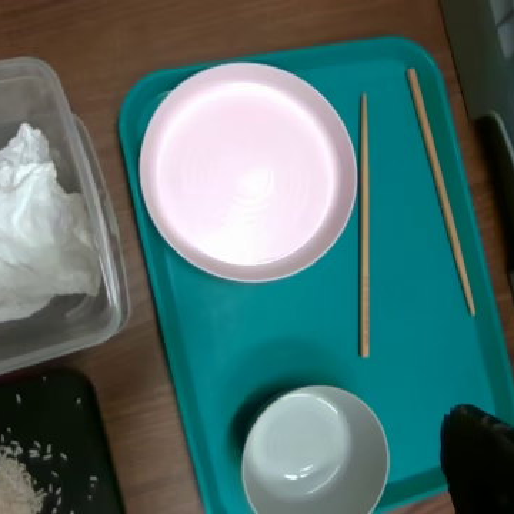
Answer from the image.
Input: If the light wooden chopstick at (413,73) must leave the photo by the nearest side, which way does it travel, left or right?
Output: Right
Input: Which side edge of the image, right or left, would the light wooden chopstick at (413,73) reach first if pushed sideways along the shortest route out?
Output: Right
